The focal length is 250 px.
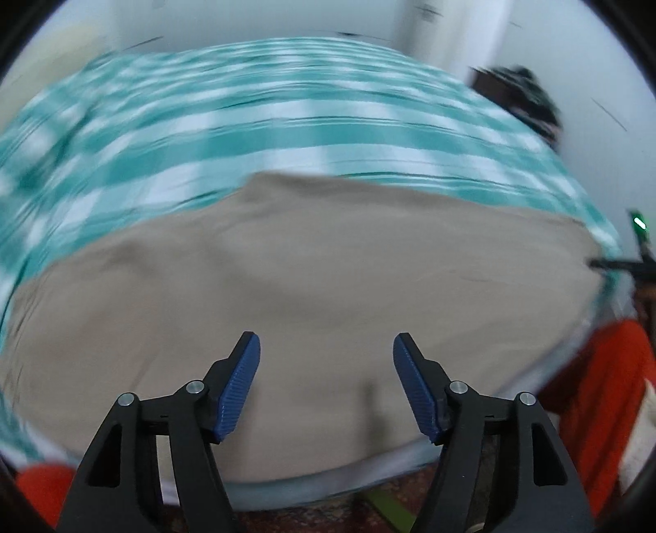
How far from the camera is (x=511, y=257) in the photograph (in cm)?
22.1

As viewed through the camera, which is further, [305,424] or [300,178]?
[300,178]

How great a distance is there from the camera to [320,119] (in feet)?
1.236

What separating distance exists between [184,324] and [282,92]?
1.625 feet

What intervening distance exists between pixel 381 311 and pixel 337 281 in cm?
4.3

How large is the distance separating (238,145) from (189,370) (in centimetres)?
30.8

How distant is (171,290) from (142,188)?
0.199 metres

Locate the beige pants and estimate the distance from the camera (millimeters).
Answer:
(295, 262), 204 millimeters

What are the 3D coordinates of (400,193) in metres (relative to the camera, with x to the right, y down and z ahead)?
(0.083, -0.086, 0.263)

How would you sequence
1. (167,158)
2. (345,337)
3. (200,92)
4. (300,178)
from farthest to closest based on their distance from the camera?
(200,92) > (167,158) > (300,178) > (345,337)

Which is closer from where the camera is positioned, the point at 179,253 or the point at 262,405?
the point at 262,405

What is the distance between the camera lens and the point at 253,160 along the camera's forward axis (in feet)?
1.005

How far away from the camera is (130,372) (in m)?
0.131

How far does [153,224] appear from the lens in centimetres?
21.0

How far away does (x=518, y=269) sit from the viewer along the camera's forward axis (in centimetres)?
21.2

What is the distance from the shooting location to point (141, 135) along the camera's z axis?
1.088 feet

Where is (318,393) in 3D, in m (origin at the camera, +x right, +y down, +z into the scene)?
(-0.004, 0.077, 0.147)

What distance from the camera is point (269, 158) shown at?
310mm
